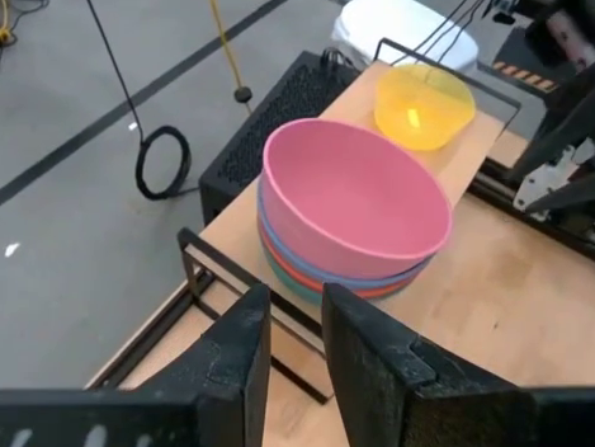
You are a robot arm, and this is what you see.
1. More than 100 cm between the camera and the yellow bowl at (423, 104)?
no
2. What distance separates the shelf at (480, 133) from the camera?
54.9 cm
3. I want to know how far the yellow bowl at (423, 104) is from the shelf at (480, 133).
8.6 cm
4. Pixel (516, 81) and pixel (97, 241): distance?
199.0 cm
5. What's the camera depth reading for pixel (477, 239)?
64.0 cm
6. how far away is pixel (62, 263) from pixel (523, 358)
140.6 cm
7. How much distance separates the camera from pixel (62, 263)?
138.9 cm
8. Does pixel (199, 29) or pixel (97, 241) sit farther from the camera?
pixel (199, 29)
